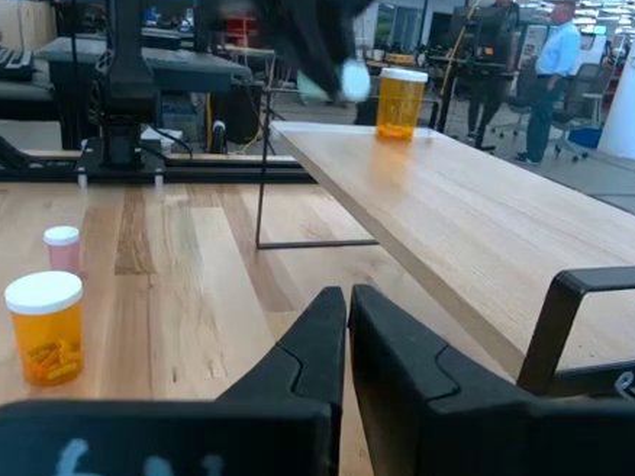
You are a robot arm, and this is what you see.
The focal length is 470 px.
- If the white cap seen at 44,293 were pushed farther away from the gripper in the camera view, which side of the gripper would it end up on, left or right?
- Left
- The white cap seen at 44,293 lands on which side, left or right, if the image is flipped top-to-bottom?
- Left
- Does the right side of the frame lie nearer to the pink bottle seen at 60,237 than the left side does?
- No
